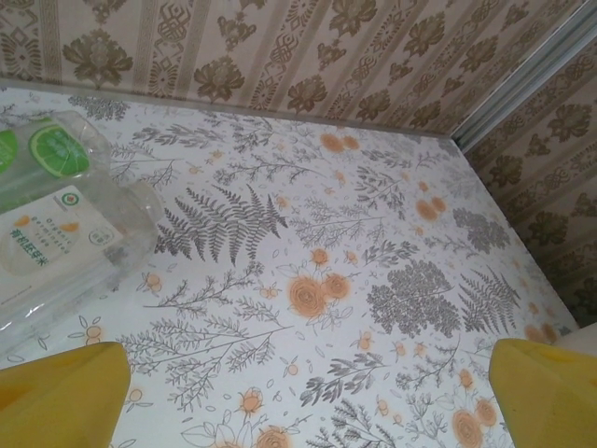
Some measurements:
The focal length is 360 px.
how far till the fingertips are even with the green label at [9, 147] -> Something like 7.8in.
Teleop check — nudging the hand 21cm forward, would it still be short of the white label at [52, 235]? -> No.
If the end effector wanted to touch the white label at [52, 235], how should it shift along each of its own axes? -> Go 7.0in to the left, 1.8in down and 6.1in forward.
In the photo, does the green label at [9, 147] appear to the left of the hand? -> Yes.
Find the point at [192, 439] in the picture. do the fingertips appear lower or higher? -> In the picture, the fingertips appear higher than the point at [192, 439].
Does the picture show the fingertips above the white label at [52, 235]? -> No.
